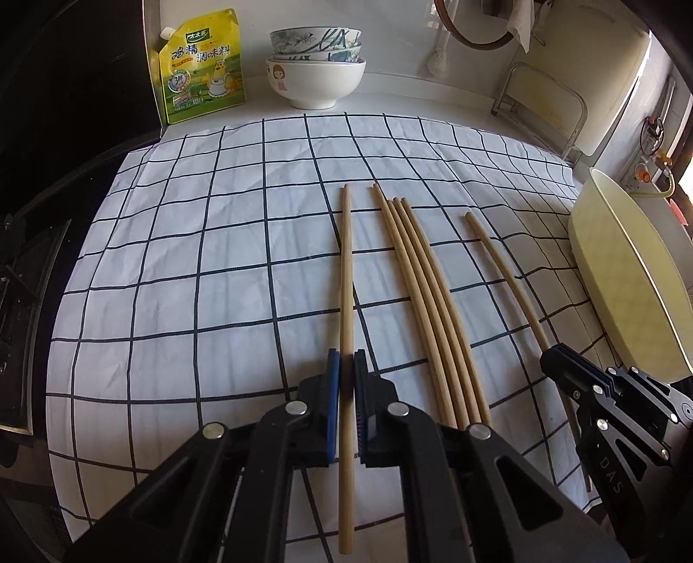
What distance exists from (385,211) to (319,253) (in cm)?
6.2

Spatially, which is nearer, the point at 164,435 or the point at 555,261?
the point at 164,435

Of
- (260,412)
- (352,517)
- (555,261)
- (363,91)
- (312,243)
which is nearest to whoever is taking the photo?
(352,517)

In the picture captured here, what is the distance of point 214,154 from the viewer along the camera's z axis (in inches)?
8.47

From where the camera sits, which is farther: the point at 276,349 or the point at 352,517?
the point at 276,349

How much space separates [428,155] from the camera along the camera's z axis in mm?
252

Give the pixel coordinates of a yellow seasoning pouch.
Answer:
(199, 65)

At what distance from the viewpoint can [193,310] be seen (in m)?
0.135

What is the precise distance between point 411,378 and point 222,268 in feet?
0.418

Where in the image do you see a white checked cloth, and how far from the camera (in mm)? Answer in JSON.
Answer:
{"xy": [195, 282], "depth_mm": 145}

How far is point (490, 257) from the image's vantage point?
0.595 feet

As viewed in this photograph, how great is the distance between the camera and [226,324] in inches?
5.27

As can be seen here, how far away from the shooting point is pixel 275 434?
2.49 inches

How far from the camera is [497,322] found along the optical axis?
0.152 m

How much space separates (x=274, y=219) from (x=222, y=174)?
82 mm

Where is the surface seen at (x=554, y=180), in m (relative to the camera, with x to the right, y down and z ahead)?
(0.337, -0.177, 0.301)

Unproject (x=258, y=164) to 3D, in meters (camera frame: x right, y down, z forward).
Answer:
(-0.079, -0.113, 0.211)

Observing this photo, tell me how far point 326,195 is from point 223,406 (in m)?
0.161

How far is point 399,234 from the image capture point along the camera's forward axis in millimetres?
180
